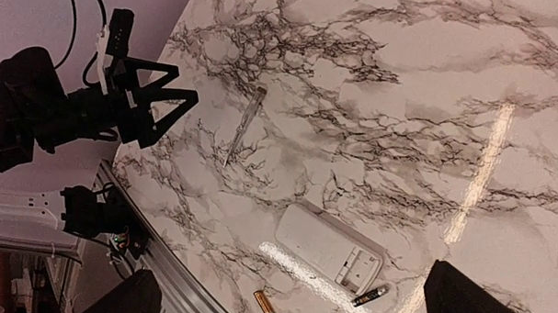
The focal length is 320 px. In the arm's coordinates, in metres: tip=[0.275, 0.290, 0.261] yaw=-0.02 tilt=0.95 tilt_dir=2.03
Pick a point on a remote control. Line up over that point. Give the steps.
Remote control: pixel (326, 247)
Going straight down, the gripper lands at: (420, 246)
Gap right in the picture: about -0.101 m
Gap up in the picture: about 0.005 m
Picture right, in the arm's axes = (cos(yaw), sin(yaw)) = (cos(-0.02), sin(-0.02)) = (1.000, -0.020)
Picture up, in the arm's axes = (-sin(yaw), cos(yaw)) = (0.020, 1.000)
Move = gap right * picture right + gap up * picture up = -0.101 * (1.000, -0.020) + 0.005 * (0.020, 1.000) = (-0.101, 0.007) m
Target = tip + move = (0.275, 0.290) + (-0.101, 0.007) = (0.174, 0.297) m
Length of the move = sqrt((-0.101)^2 + 0.007^2) = 0.101 m
Already lined up (within 0.02 m)? 0.101 >= 0.02, so no
